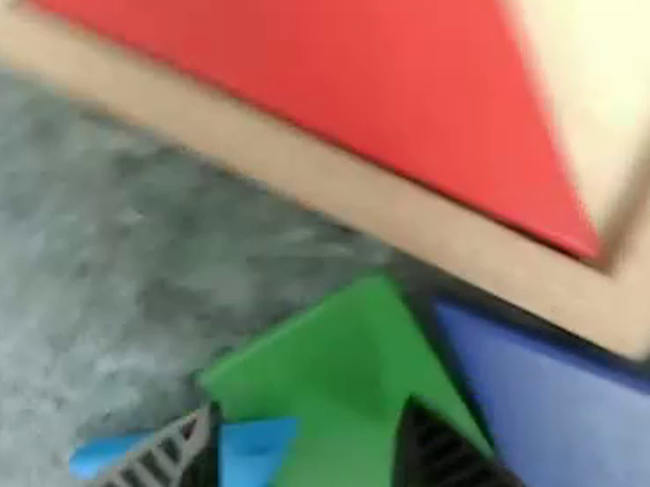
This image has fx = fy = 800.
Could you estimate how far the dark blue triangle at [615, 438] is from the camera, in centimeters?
Around 12.1 centimeters.
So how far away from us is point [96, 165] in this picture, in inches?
It's roughly 5.1 inches from the lens.
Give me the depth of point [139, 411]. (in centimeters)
The depth is 13.9 centimeters.
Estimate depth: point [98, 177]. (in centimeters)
13.0 centimeters, roughly.
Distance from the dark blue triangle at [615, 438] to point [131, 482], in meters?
Just about 0.071 meters.
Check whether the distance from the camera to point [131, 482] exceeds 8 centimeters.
yes
